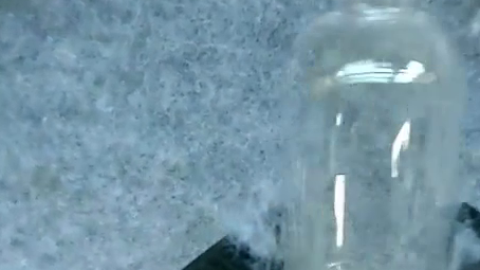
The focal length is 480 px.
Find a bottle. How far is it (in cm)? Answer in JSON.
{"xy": [352, 164], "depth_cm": 12.4}
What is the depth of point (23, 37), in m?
0.12
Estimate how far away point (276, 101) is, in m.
0.13
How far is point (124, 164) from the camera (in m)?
0.14
